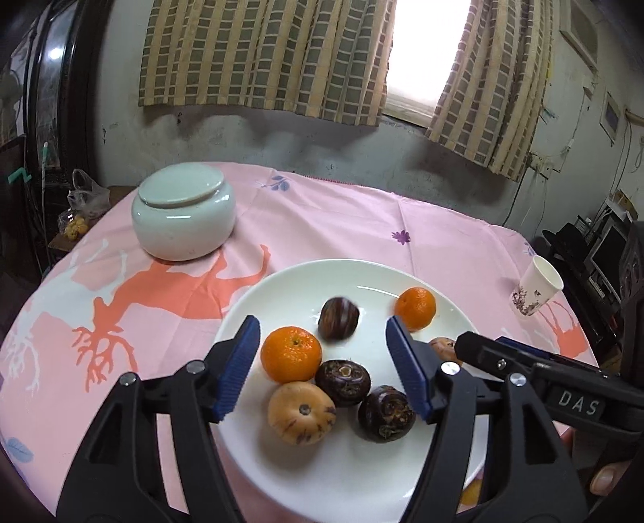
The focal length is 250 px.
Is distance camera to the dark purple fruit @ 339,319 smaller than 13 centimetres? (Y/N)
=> N
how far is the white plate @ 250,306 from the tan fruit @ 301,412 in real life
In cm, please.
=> 10.2 centimetres
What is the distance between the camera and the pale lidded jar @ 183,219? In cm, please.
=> 22.6 centimetres
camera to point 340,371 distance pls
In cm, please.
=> 17.2 centimetres
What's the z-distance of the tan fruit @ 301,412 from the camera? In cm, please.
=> 13.3 centimetres
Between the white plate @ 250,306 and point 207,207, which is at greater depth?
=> point 207,207
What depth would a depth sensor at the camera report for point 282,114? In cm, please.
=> 77.0 centimetres
